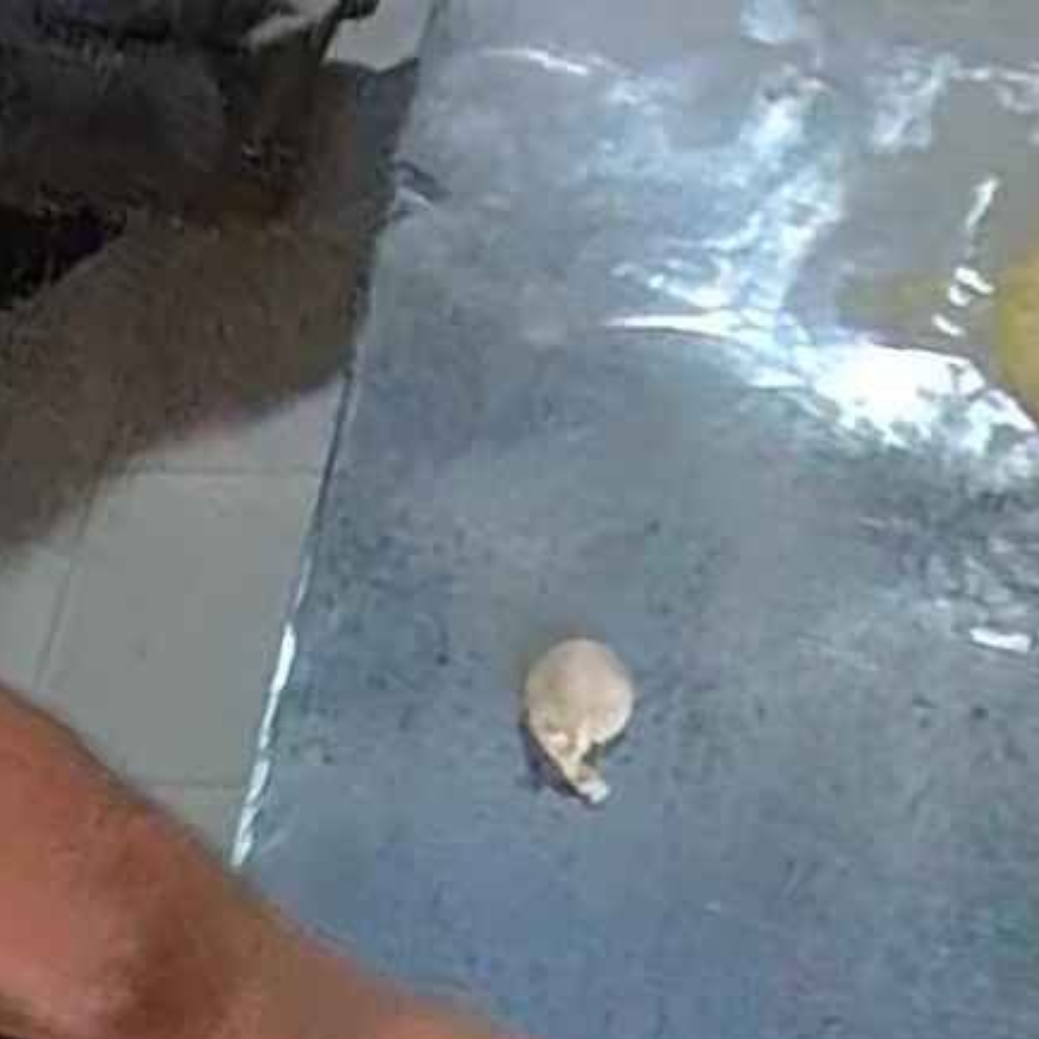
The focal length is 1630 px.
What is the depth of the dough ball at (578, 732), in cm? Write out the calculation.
Opposite edges: (586, 637), (586, 805)
Real size ≈ 5.4 cm
Apparent size = 805 - 637 = 168 px
Distance = focal length · real size / apparent size = 1630 · 5.4 / 168 = 52.4 cm
